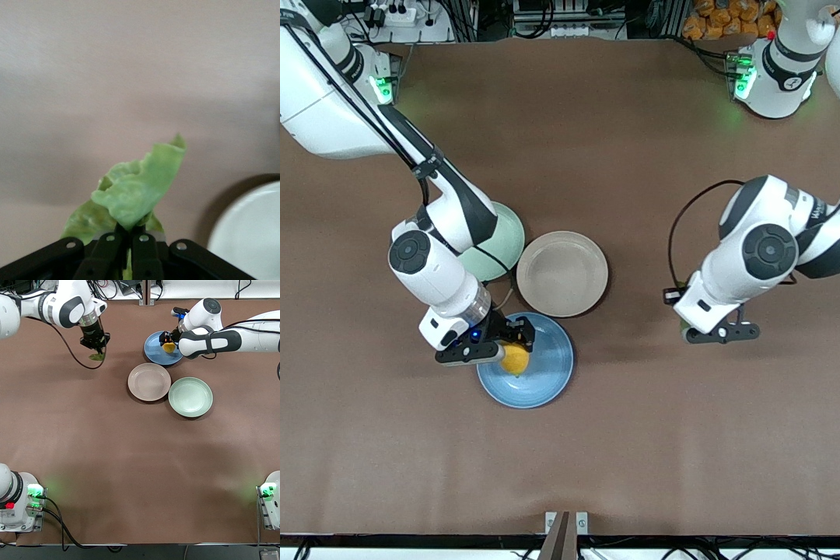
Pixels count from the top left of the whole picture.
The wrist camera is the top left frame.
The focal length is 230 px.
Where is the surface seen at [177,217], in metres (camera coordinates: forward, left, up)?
(0.297, -0.050, -0.103)

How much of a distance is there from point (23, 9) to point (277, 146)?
32.5 cm

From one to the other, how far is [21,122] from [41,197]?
9.4cm

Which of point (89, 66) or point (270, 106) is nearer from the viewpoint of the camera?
point (89, 66)

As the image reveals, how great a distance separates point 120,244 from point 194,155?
0.594ft

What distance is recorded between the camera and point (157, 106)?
258 millimetres

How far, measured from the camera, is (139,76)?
24.9 centimetres

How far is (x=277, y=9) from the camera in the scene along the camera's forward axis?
9.45 inches

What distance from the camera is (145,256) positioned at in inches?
3.91

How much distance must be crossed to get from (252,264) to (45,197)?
0.975 ft

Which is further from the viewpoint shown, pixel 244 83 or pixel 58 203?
pixel 58 203

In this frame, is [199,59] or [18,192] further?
[18,192]

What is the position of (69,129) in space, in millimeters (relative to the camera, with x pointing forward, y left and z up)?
(259, 80, 12)

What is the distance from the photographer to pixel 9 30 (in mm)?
231

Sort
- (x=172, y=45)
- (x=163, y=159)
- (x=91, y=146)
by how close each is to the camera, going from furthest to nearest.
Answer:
1. (x=91, y=146)
2. (x=172, y=45)
3. (x=163, y=159)

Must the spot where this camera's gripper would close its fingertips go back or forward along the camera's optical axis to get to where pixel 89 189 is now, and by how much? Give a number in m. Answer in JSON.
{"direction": "forward", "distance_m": 0.115}

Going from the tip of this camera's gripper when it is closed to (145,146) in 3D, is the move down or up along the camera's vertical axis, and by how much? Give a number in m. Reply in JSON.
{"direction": "up", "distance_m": 0.056}

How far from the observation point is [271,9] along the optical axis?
0.240 metres

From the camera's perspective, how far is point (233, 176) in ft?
0.938

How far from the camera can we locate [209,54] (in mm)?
248

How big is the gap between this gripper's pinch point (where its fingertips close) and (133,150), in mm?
118

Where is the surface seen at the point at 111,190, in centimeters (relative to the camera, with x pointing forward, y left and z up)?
(12.7, 1.6, -2.8)

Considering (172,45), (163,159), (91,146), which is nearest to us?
(163,159)

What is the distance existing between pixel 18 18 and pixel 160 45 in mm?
145

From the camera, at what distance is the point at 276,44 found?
0.817ft

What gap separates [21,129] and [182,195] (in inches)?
8.18

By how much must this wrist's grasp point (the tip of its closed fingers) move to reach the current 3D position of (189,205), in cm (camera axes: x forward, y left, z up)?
(12.9, -7.0, -2.1)
